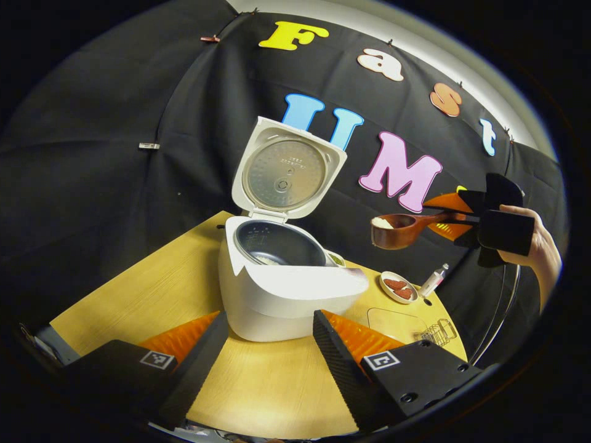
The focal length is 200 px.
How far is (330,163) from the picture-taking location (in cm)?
46.0

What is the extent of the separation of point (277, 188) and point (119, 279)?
43.5cm

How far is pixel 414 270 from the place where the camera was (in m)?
0.89

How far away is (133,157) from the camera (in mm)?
550

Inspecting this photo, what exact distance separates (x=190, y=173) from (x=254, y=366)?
830 mm

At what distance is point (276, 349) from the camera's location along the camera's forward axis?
0.29 meters

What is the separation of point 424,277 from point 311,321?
0.97 metres

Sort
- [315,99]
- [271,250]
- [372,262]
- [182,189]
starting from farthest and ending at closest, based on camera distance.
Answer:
1. [372,262]
2. [182,189]
3. [315,99]
4. [271,250]

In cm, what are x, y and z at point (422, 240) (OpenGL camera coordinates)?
(64.7, -10.0, -84.0)

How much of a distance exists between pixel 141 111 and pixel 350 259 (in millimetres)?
1174

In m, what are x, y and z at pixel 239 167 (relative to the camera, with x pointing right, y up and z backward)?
(-0.114, 0.128, -0.382)

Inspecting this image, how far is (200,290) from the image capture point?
0.36 metres

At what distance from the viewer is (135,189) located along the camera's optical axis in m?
0.63

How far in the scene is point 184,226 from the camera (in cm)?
84.9

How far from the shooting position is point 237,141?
2.412 feet

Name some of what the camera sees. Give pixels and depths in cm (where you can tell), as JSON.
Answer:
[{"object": "dark inner pot", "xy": [280, 245], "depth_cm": 50.1}, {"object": "brown wooden spoon", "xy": [397, 230]}, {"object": "white rice cooker", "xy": [280, 290], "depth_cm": 22.2}]

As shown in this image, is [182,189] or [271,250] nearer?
[271,250]

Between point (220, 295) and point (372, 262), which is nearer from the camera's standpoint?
point (220, 295)
